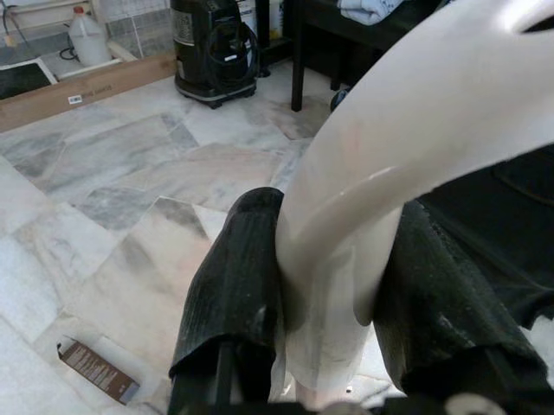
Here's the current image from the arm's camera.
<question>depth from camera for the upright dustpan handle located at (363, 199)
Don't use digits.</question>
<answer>eight centimetres</answer>
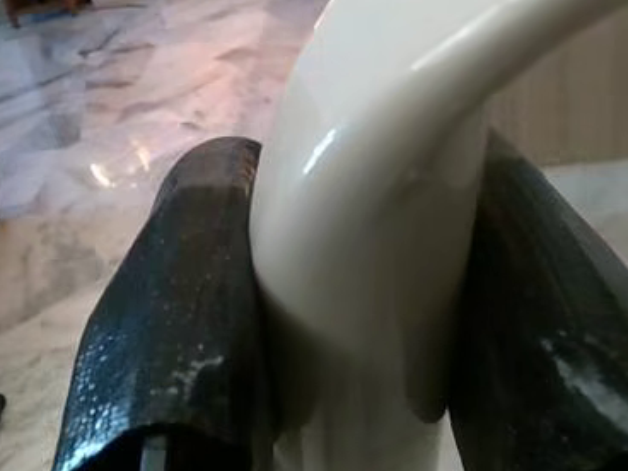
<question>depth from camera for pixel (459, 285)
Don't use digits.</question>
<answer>seven centimetres</answer>
